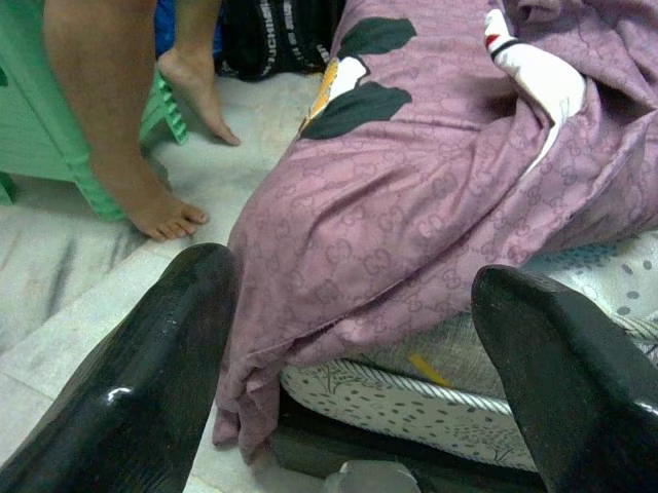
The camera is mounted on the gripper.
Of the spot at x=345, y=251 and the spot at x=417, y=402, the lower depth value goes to the spot at x=345, y=251.
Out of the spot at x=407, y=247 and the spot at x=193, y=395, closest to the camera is the spot at x=193, y=395.
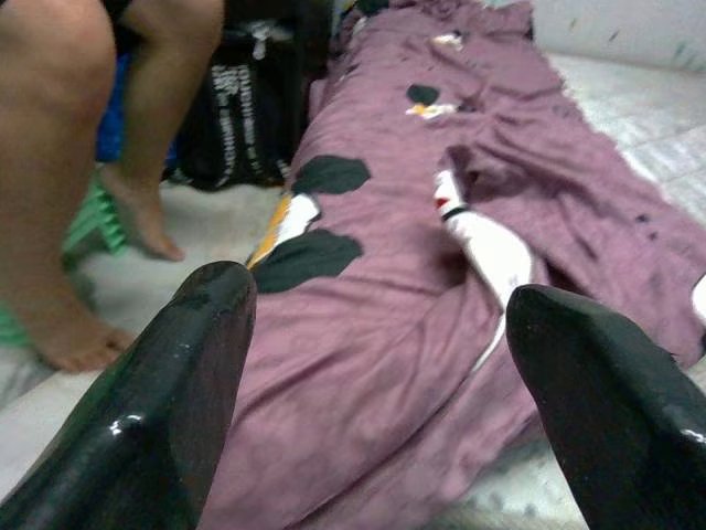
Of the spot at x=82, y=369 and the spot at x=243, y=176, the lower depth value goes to the spot at x=82, y=369.
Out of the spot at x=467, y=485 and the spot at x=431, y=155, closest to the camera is the spot at x=467, y=485.
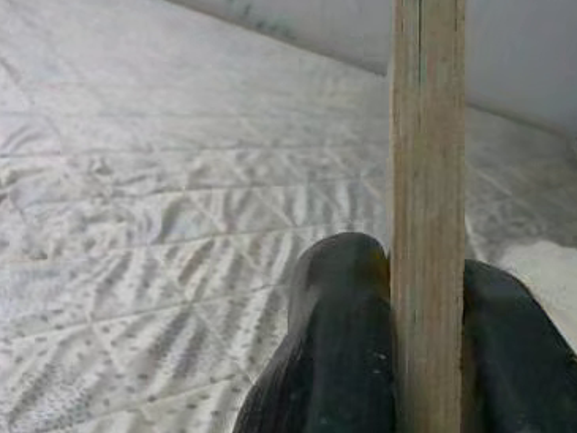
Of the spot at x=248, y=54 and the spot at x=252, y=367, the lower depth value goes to the spot at x=252, y=367.
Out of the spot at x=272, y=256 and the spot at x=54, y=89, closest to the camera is the spot at x=272, y=256.
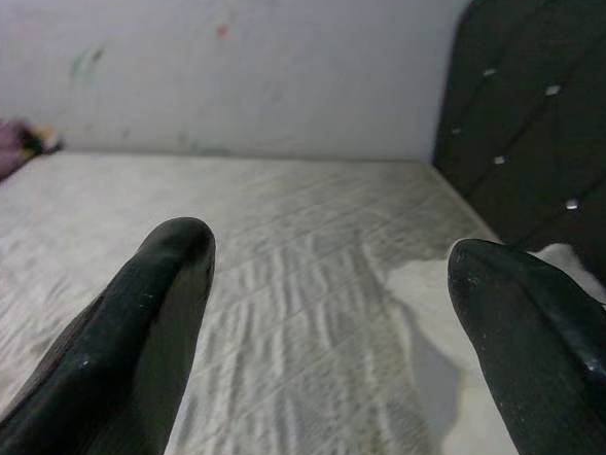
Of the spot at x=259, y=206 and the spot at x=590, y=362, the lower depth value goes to the spot at x=590, y=362.
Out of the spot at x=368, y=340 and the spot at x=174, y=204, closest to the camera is the spot at x=368, y=340.
